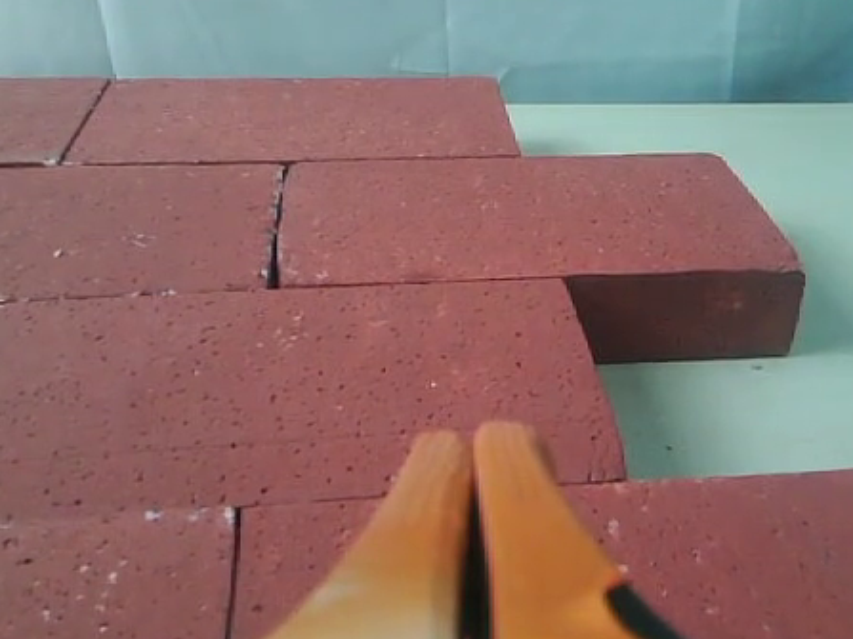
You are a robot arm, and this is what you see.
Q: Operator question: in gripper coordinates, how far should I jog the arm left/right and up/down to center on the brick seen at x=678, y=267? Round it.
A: 9 centimeters right; 8 centimeters down
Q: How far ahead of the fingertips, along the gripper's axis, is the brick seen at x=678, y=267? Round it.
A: approx. 28 centimeters
